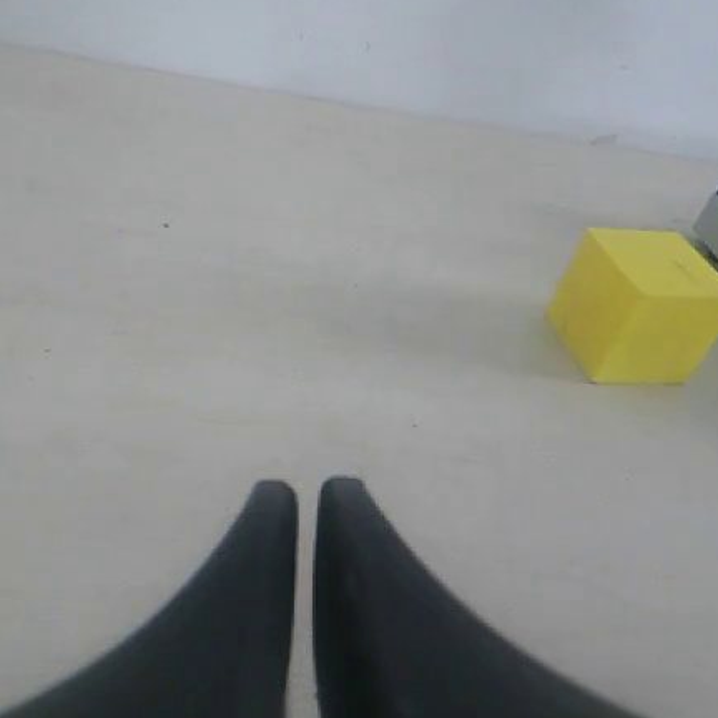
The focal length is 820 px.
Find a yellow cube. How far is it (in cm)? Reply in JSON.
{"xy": [640, 308], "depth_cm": 41.1}
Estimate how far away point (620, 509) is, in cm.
36.8
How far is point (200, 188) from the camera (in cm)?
52.0
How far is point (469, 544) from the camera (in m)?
0.33
